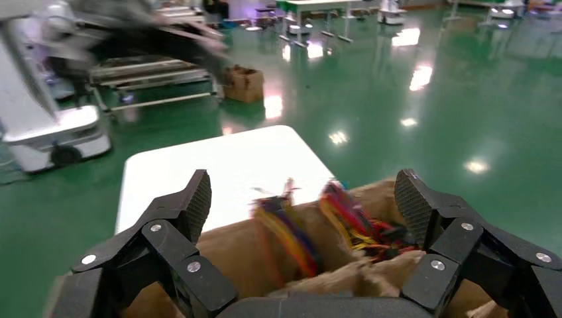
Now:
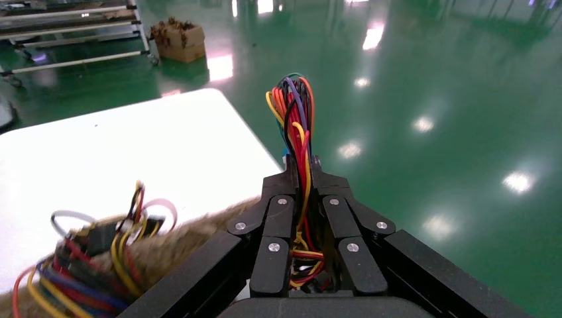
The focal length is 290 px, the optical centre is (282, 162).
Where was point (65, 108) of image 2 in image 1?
[147, 139]
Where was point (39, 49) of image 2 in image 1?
[128, 91]
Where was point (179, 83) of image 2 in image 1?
[241, 120]
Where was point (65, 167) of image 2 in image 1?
[179, 180]
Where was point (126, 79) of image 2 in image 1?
[196, 116]
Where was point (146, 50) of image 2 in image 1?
[214, 91]
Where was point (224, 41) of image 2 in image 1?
[277, 83]
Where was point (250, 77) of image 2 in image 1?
[303, 115]
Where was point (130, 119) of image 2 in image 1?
[222, 147]
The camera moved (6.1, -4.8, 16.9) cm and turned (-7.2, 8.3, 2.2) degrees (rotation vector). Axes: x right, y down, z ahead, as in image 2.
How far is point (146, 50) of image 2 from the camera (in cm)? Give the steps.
Same point in image 1: (214, 91)
Lens distortion: small
Without the rotation = (214, 91) rotated by (7.2, -8.3, -2.2) degrees = (160, 50)
Parallax in x = 160 - 146 = 14 px
Pixels from centre = 160 - 282 = -122 px
Depth = (focal length * move right - pixels from centre * move ahead) / parallax = (290 * 6.1 - (-122) * 16.9) / 14 = (1769 - (-2061.8)) / 14 = 3830.8 / 14 = 273.6 cm
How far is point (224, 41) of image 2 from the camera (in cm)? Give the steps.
Same point in image 1: (277, 83)
Lens distortion: small
Without the rotation = (277, 83) rotated by (7.2, -8.3, -2.2) degrees = (229, 42)
Parallax in x = 229 - 224 = 5 px, too small to triangulate
Estimated depth ≈ 306.0 cm
